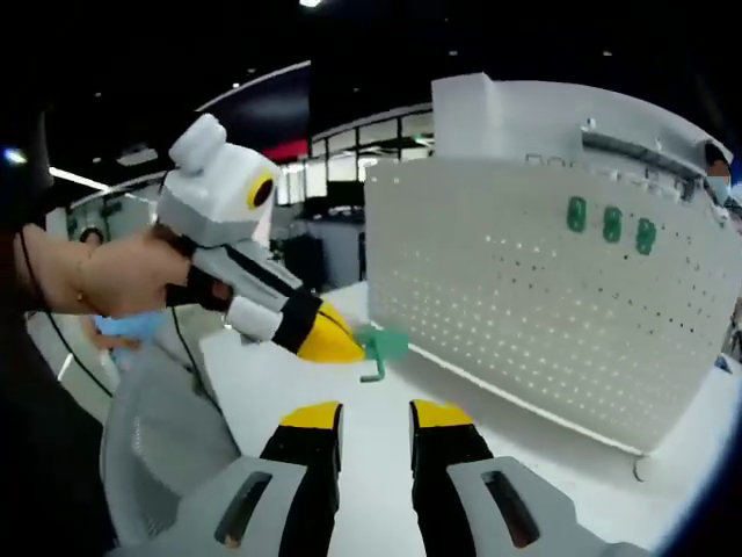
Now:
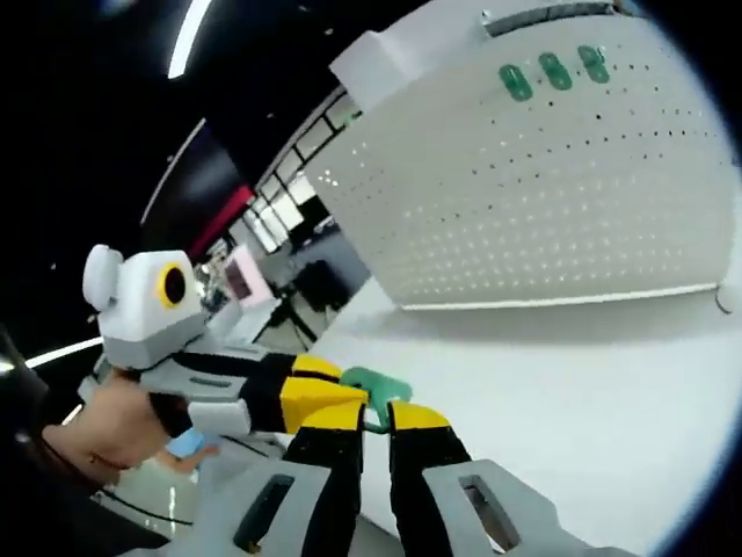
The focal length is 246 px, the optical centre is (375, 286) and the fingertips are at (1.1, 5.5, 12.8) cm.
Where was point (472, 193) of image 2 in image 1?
[488, 272]
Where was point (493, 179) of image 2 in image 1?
[510, 272]
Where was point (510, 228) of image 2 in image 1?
[502, 317]
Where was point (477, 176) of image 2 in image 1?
[500, 263]
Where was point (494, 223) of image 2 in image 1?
[491, 306]
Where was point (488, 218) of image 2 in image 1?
[488, 299]
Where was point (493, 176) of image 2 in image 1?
[511, 270]
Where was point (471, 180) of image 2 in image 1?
[490, 262]
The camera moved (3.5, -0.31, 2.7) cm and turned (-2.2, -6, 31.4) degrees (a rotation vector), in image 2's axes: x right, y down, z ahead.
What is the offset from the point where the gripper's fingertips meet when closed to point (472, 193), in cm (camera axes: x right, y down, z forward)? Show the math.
Match in image 1: (488, 272)
Lens distortion: too large to triangulate
Estimated depth ≈ 28.8 cm
Right of the camera ≈ 12.7 cm
Down from the camera ≈ -12.3 cm
Offset = (right, down, depth) - fingertips = (12.7, -12.3, 28.8) - (1.1, 5.5, 12.8) = (11.6, -17.8, 16.0) cm
Between the fingers? no
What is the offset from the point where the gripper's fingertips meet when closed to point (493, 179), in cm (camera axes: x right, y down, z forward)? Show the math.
Match in image 1: (510, 272)
Lens distortion: too large to triangulate
Estimated depth ≈ 25.8 cm
Right of the camera ≈ 14.5 cm
Down from the camera ≈ -13.3 cm
Offset = (right, down, depth) - fingertips = (14.5, -13.3, 25.8) - (1.1, 5.5, 12.8) = (13.4, -18.8, 13.0) cm
Between the fingers? no
